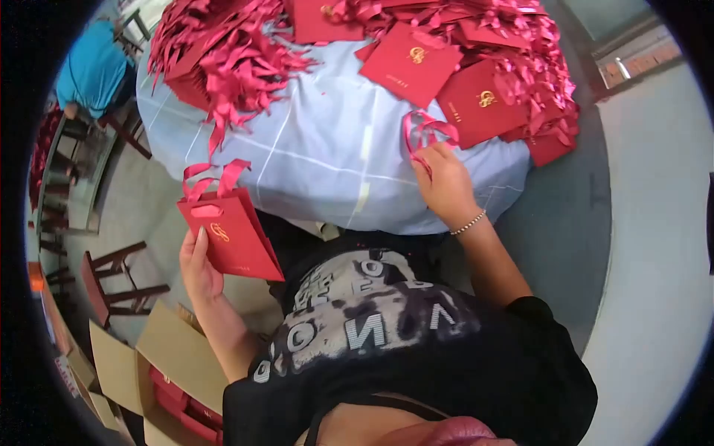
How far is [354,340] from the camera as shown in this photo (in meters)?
0.17

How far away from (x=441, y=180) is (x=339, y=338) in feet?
0.76

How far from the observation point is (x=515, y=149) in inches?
16.44

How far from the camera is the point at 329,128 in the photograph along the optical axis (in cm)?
32.6

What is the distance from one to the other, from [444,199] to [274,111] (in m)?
0.30

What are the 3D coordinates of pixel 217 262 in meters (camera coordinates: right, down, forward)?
(-0.241, 0.060, 0.283)

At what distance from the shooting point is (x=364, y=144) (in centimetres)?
34.0

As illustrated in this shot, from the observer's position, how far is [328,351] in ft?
0.51

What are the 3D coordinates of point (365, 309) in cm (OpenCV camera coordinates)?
(-1.0, 7.5, 18.9)

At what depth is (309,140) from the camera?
315 mm

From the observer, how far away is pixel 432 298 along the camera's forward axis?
190 millimetres

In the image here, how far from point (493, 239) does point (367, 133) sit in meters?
0.25

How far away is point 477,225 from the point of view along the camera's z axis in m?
0.30

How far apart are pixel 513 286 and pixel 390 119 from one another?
32.2cm

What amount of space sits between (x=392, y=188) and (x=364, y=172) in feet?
0.17

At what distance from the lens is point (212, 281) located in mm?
270

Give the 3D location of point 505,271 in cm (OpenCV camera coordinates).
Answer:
(18.4, 6.9, 28.5)
